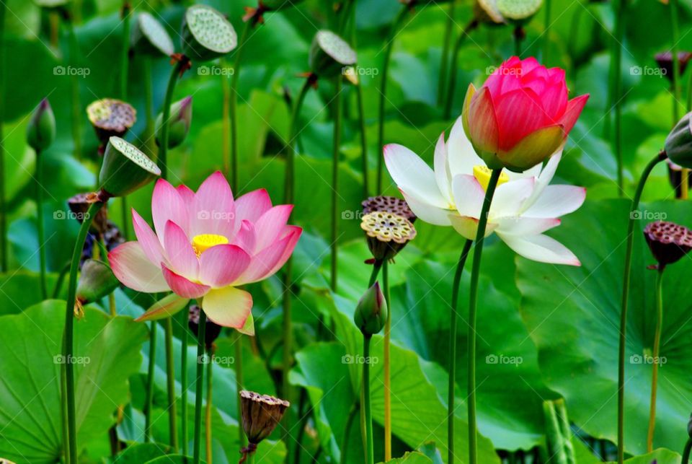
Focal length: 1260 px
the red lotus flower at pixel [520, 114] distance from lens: 126 cm
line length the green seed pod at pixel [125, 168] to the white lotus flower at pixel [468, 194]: 38 cm
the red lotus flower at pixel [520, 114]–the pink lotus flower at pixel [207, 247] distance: 36 cm
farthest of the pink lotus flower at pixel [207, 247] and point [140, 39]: point [140, 39]
